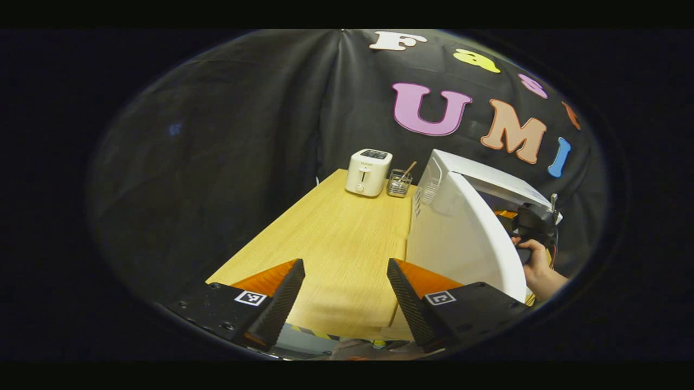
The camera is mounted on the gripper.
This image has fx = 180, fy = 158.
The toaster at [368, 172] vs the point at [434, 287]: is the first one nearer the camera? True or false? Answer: False.
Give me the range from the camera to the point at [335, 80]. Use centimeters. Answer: Estimated at 57.6 centimeters.
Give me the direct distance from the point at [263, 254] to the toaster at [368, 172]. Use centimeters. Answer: 39.1 centimeters
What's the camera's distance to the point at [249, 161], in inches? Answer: Approximately 17.7 inches.
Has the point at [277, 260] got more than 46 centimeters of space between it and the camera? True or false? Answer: False.
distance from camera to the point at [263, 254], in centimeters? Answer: I'd estimate 31.1 centimeters.
